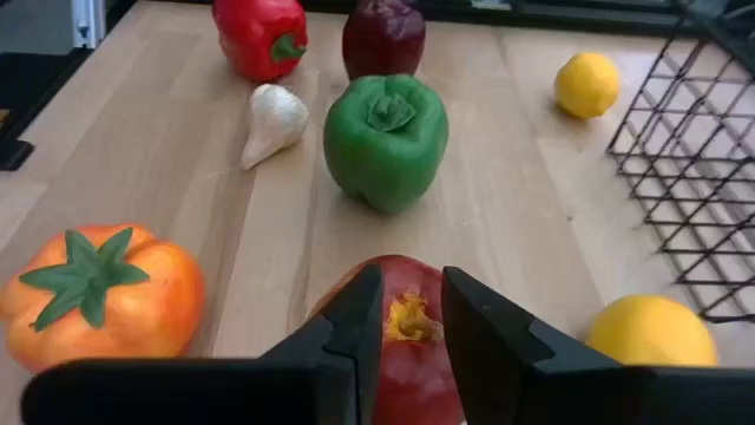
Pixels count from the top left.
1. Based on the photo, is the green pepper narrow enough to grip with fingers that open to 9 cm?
Yes.
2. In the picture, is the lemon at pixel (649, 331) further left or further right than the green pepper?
Right.
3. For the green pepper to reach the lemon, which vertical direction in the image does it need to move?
Down.
